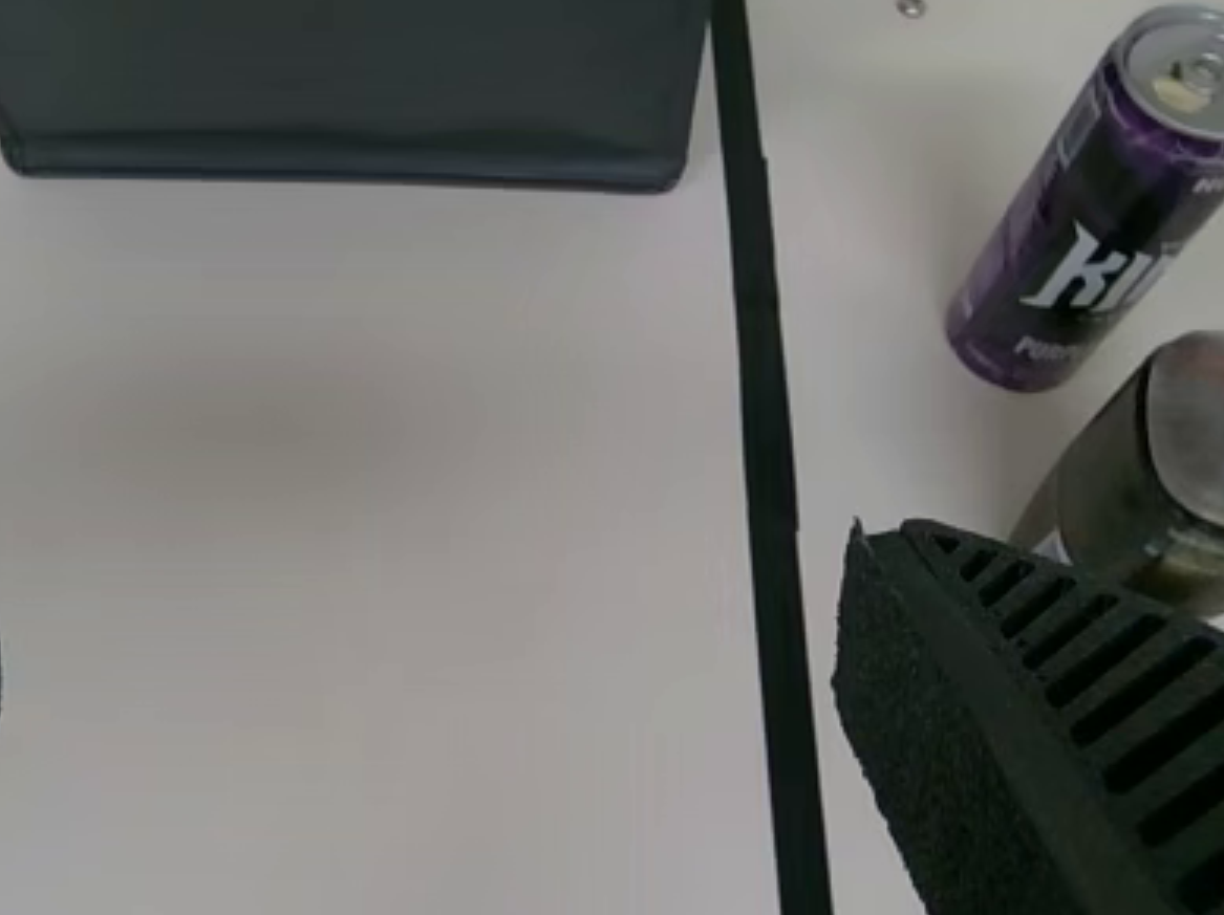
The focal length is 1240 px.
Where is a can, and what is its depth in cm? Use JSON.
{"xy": [1184, 105], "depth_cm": 37.0}
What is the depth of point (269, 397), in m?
0.492
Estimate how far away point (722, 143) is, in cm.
55.0
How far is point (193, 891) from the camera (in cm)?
41.2
